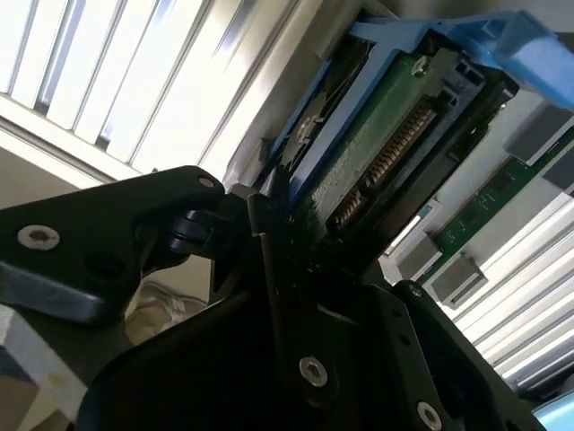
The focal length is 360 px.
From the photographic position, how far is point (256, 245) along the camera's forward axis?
10.0 cm

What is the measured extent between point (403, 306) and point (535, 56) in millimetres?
68

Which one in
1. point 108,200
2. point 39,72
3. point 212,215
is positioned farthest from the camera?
point 39,72

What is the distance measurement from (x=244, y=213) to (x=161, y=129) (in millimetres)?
144

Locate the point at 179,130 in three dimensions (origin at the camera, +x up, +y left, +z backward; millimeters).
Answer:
(54, 69, -232)

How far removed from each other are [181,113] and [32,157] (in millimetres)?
112

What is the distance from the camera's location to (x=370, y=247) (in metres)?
0.109

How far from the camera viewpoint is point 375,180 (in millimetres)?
102

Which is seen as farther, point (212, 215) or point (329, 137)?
point (329, 137)

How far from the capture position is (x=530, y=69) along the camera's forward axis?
75 millimetres

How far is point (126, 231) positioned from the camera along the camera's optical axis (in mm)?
79

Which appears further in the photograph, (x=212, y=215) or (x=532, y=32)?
(x=212, y=215)

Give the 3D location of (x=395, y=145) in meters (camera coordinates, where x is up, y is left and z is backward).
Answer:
(0.019, -0.031, -0.099)

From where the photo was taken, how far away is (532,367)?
1.137 feet

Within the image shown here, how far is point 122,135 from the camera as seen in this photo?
23.5cm

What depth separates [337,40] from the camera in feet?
0.625

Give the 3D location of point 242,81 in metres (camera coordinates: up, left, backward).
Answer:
(0.080, 0.026, -0.215)

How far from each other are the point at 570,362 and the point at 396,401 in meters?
0.388

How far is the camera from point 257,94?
0.719 feet

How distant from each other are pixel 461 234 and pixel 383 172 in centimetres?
17.4

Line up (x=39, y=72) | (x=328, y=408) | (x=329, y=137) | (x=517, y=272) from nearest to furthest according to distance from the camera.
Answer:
1. (x=328, y=408)
2. (x=329, y=137)
3. (x=39, y=72)
4. (x=517, y=272)

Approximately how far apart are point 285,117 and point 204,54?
0.060 m

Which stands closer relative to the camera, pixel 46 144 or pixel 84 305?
pixel 84 305
